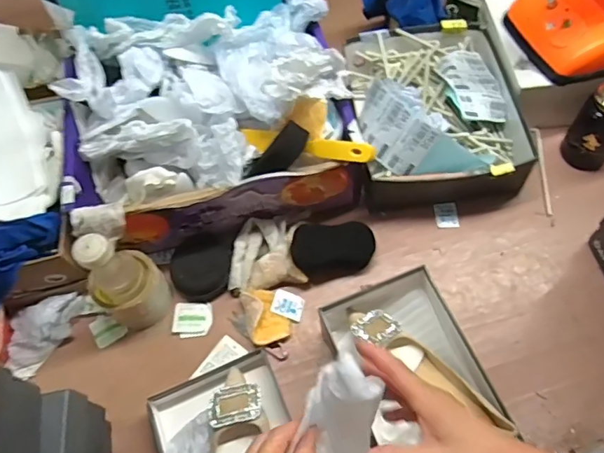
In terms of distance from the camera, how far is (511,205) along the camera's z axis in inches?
31.09

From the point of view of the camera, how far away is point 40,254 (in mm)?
690

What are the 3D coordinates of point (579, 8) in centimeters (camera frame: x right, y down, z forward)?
(41.7, -32.8, 71.2)

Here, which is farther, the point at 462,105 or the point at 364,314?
the point at 462,105

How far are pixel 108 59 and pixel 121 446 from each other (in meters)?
0.542

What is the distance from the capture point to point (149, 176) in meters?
0.697

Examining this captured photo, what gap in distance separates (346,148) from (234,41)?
0.238m

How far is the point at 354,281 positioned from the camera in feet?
2.448

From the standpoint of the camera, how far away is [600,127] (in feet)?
2.363

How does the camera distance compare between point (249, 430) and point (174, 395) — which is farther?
point (174, 395)

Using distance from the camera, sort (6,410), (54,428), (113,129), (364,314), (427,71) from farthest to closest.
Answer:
(427,71) > (113,129) > (364,314) > (54,428) > (6,410)

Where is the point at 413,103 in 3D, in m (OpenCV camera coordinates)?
(0.169, -0.182, 0.726)

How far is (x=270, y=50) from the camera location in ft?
2.361

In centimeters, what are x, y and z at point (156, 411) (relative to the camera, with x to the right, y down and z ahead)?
(-18.5, 24.0, 66.4)

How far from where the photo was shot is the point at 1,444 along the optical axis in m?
0.430

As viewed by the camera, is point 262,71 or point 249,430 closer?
point 249,430

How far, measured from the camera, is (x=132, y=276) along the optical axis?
0.670m

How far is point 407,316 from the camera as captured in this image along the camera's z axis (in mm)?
670

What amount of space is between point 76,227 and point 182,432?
29.3 centimetres

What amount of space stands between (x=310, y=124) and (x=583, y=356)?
1.647 ft

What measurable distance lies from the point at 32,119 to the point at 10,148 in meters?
0.067

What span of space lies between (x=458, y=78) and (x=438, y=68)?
53 mm

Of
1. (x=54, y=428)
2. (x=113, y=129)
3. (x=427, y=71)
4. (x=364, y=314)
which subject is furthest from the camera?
(x=427, y=71)
